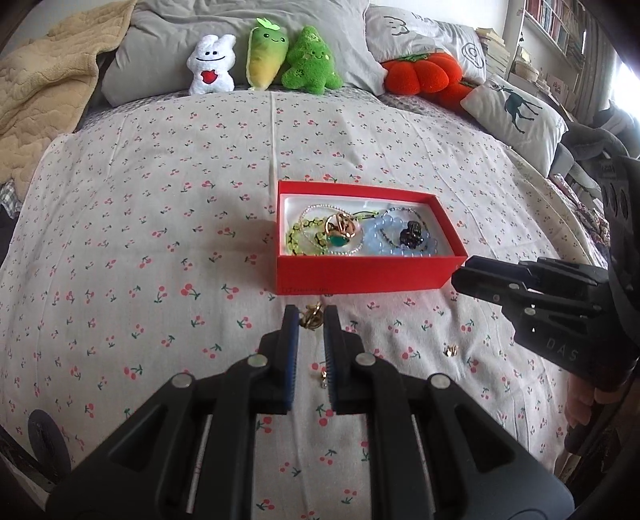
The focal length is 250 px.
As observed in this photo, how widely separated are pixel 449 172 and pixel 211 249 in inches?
17.03

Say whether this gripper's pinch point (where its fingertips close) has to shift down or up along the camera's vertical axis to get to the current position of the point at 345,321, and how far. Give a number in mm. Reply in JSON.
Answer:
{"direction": "down", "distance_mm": 26}

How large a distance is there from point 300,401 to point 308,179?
0.25m

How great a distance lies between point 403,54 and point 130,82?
905 mm

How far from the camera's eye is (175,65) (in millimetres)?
436

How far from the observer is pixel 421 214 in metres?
0.25

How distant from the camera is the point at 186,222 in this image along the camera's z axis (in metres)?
0.24

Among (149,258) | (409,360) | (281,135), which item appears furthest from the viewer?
(281,135)

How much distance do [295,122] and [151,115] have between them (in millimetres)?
274

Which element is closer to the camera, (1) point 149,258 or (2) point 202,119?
(1) point 149,258

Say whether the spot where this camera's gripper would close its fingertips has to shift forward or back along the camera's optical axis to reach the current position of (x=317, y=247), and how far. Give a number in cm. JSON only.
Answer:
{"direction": "forward", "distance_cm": 7.5}

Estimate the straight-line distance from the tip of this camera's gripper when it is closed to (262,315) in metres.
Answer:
0.08

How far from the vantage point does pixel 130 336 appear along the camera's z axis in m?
0.16

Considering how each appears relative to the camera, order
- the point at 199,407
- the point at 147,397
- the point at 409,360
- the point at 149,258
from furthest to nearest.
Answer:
the point at 149,258 > the point at 409,360 > the point at 147,397 > the point at 199,407

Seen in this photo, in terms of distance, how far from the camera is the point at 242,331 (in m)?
0.18

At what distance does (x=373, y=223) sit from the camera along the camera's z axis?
0.23 m

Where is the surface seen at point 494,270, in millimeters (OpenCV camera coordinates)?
(126, 13, 133)

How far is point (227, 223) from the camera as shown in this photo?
0.814 ft

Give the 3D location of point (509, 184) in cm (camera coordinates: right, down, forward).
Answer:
(46.3, -15.5, 41.5)

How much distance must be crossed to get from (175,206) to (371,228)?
22.1cm

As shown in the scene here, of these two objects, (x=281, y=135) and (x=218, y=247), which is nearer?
(x=218, y=247)

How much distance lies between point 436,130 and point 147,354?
0.64 metres

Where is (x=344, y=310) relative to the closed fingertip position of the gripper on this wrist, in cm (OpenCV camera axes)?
(3.1, 1.7, 8.0)

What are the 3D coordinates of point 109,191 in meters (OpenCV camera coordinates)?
(-0.295, -0.089, 0.266)

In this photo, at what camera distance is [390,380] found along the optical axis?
0.212ft

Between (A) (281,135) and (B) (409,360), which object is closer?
(B) (409,360)

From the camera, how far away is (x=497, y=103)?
0.53 metres
